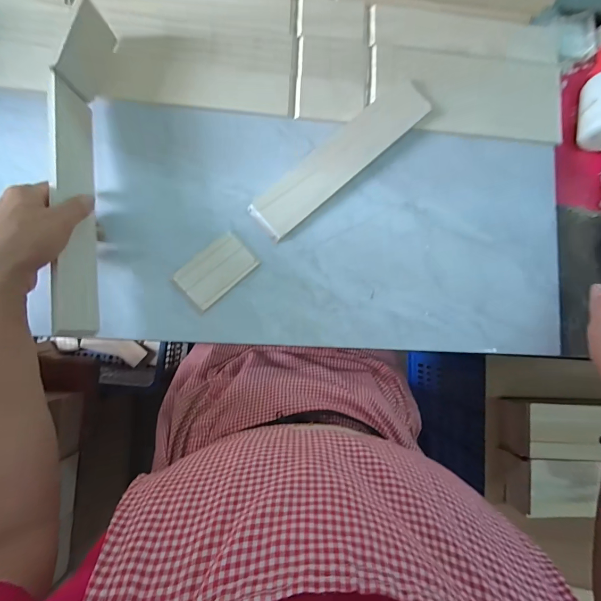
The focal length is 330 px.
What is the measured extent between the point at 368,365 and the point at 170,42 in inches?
19.22

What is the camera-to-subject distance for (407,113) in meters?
0.430

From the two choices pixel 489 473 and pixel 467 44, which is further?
pixel 489 473

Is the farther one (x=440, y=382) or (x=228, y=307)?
(x=440, y=382)

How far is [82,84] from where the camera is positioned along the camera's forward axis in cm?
37.5

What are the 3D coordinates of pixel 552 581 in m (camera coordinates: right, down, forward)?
(0.136, 0.152, 0.178)

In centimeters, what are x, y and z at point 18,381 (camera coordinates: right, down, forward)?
(-23.1, 6.6, 27.0)

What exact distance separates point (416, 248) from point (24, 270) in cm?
41.7

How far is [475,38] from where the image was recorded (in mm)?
460

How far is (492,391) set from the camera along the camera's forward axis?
2.259 ft

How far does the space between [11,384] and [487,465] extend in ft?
2.628

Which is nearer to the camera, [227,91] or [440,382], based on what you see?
[227,91]

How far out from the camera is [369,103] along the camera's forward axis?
43.7cm

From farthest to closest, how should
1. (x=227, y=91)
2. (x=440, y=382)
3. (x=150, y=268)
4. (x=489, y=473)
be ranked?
(x=440, y=382), (x=489, y=473), (x=227, y=91), (x=150, y=268)

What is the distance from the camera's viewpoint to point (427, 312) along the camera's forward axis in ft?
1.385

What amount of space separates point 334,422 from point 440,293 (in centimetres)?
21.4

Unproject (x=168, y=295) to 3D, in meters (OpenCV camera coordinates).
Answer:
(-0.156, -0.006, 0.390)

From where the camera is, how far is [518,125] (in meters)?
0.462

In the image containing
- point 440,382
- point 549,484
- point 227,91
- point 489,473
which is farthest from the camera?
point 440,382

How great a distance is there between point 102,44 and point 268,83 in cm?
19.6

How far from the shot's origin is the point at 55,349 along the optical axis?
3.254ft

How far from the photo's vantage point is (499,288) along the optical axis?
0.437m

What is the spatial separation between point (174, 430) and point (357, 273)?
0.295m
